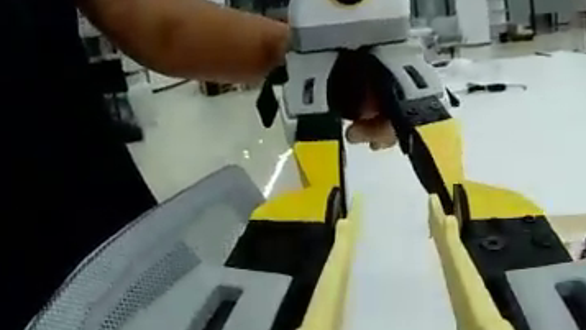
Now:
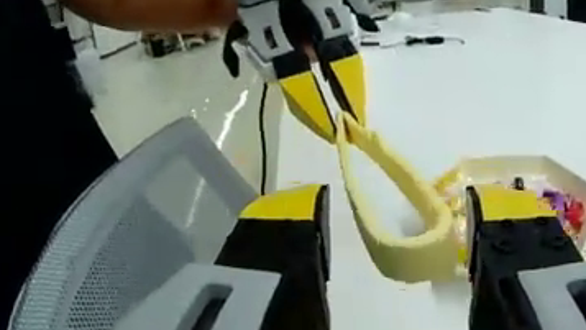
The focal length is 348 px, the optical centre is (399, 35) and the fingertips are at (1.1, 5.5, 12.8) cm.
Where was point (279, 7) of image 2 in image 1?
[339, 57]
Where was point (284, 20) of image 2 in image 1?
[343, 69]
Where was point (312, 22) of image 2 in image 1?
[389, 78]
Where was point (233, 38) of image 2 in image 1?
[275, 82]
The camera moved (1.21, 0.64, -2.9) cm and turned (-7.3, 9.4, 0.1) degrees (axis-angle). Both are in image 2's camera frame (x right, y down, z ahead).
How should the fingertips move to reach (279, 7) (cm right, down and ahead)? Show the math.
In image 1: (339, 57)
Lens distortion: small
Corrected for the turn = (339, 57) rotated by (7.3, -9.4, -0.1) degrees = (278, 13)
Shift in y = 13 - 7 = 6 px, too small to triangulate
Estimated depth ≈ 25.8 cm
Right of the camera ≈ -9.2 cm
Down from the camera ≈ -2.2 cm
From the fingertips = (right, down, depth) - fingertips = (-9.2, -2.2, 25.8) - (1.1, 5.5, 12.8) = (-10.3, -7.7, 13.0) cm
Between the fingers? no
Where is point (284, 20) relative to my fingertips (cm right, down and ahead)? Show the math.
In image 1: (343, 69)
Lens distortion: small
Corrected for the turn = (343, 69) rotated by (7.3, -9.4, -0.1) degrees = (283, 25)
Shift in y = 25 - 20 = 5 px, too small to triangulate
Estimated depth ≈ 26.4 cm
Right of the camera ≈ -9.0 cm
Down from the camera ≈ -1.2 cm
From the fingertips = (right, down, depth) - fingertips = (-9.0, -1.2, 26.4) - (1.1, 5.5, 12.8) = (-10.1, -6.7, 13.6) cm
Between the fingers? no
